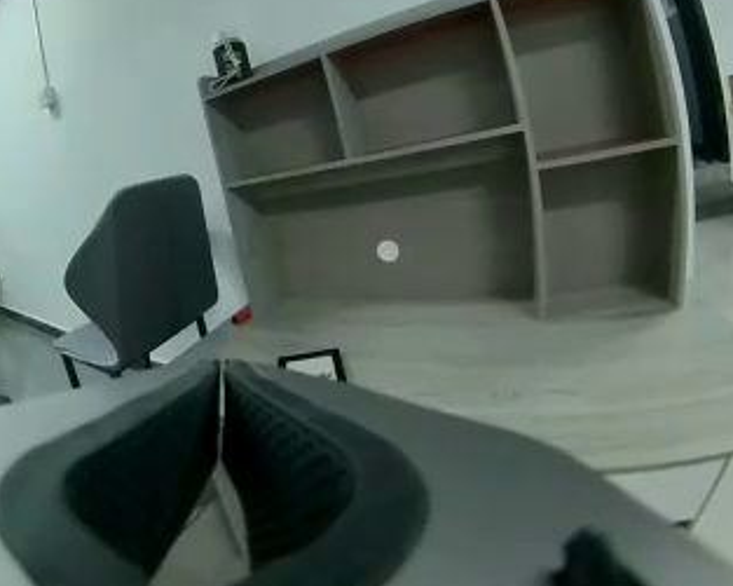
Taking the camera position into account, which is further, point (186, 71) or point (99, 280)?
point (186, 71)

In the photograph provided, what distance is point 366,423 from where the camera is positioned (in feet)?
0.281

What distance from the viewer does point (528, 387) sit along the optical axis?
1.789ft

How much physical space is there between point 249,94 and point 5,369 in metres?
2.192

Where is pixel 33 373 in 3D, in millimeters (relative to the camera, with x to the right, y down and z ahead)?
(-1733, 594, 1429)

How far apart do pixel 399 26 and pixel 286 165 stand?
41.5cm

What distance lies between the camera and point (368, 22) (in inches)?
24.59

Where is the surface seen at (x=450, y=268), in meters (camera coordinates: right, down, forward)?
(0.182, -0.049, 0.816)

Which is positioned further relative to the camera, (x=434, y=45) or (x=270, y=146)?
(x=270, y=146)

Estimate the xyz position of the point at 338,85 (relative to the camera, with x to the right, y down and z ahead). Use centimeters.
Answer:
(-3.0, -38.3, 60.3)

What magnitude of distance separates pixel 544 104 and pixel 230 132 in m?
0.678

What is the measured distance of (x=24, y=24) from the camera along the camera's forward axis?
80.4cm

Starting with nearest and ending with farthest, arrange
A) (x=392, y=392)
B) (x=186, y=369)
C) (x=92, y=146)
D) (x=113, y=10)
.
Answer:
(x=186, y=369) < (x=392, y=392) < (x=113, y=10) < (x=92, y=146)

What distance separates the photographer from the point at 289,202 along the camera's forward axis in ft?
2.767

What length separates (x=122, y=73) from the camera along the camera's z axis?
0.813 meters

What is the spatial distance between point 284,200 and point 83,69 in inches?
39.76

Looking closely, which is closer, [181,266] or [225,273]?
[181,266]

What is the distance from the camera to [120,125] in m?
0.901

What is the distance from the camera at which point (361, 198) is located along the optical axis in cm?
79.6

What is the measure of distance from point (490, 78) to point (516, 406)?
55.5 centimetres

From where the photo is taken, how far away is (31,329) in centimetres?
180.9

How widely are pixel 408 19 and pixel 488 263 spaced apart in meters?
0.501

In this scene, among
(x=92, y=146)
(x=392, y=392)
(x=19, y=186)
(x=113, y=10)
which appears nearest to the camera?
(x=392, y=392)
